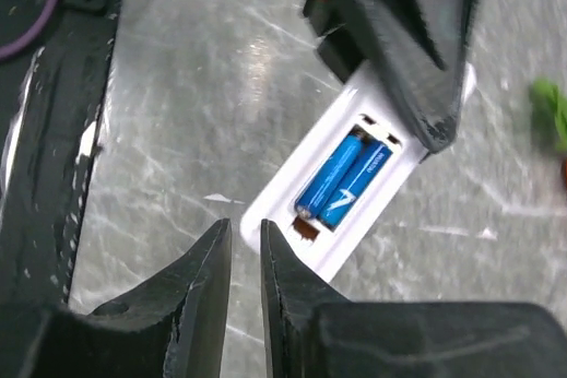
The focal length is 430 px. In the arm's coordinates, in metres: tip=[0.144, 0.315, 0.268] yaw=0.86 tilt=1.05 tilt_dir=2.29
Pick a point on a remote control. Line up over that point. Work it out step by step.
Remote control: pixel (279, 205)
Spot straight below the gripper: (190, 241)
Gap right in the image: about 0.021 m
Gap up in the image: about 0.013 m
Image right, in the arm's axes = (cos(yaw), sin(yaw)) = (cos(0.86), sin(0.86)) = (0.652, 0.758)
Image up, in the arm's axes = (-sin(yaw), cos(yaw)) = (-0.758, 0.652)
Move = gap right * image right + gap up * image up = 0.021 * (0.652, 0.758) + 0.013 * (-0.758, 0.652) = (0.004, 0.024) m
New position = tip + move = (0.144, 0.315) + (0.004, 0.024) = (0.148, 0.339) m
Length of the move = sqrt(0.004^2 + 0.024^2) = 0.024 m
Lined up before moving (within 0.02 m)? 0.024 >= 0.02, so no
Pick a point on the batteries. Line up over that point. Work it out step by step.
Batteries: pixel (344, 180)
Spot straight below the gripper: (190, 241)
Gap right in the image: about 0.049 m
Gap up in the image: about 0.023 m
Image right, in the arm's axes = (cos(yaw), sin(yaw)) = (cos(0.86), sin(0.86)) = (0.652, 0.758)
Image up, in the arm's axes = (-sin(yaw), cos(yaw)) = (-0.758, 0.652)
Move = gap right * image right + gap up * image up = 0.049 * (0.652, 0.758) + 0.023 * (-0.758, 0.652) = (0.015, 0.052) m
New position = tip + move = (0.144, 0.315) + (0.015, 0.052) = (0.159, 0.367) m
Length of the move = sqrt(0.015^2 + 0.052^2) = 0.054 m
Lined up before moving (within 0.02 m)? 0.054 >= 0.02, so no
